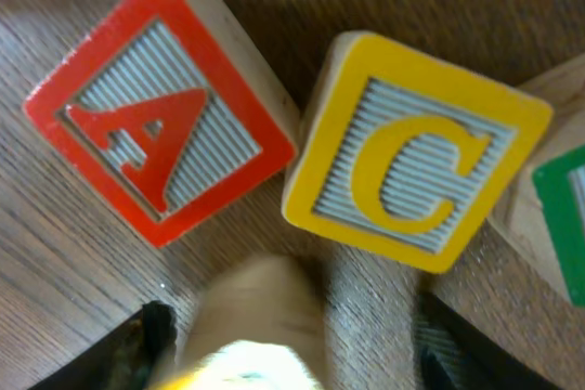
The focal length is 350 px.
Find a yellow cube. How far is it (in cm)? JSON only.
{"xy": [424, 133], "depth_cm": 5.0}
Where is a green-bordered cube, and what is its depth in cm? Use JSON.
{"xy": [580, 180], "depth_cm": 5.0}
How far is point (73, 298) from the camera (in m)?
0.107
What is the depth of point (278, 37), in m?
0.073
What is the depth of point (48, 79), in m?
0.050
